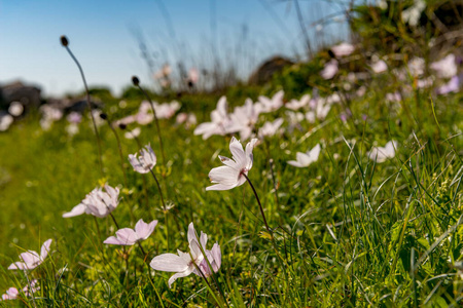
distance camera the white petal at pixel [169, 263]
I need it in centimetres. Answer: About 41.4 centimetres from the camera.
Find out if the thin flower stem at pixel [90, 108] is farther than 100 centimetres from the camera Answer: no
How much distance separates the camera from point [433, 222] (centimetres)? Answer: Around 44.1 centimetres.
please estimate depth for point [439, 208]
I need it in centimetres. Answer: Point [439, 208] sits about 44.8 centimetres away.
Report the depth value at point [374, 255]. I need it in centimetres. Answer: Somewhere near 42.4 centimetres.
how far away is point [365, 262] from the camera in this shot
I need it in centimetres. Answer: Its depth is about 42.4 centimetres.
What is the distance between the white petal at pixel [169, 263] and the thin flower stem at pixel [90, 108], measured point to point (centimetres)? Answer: Around 24.5 centimetres, point to point.
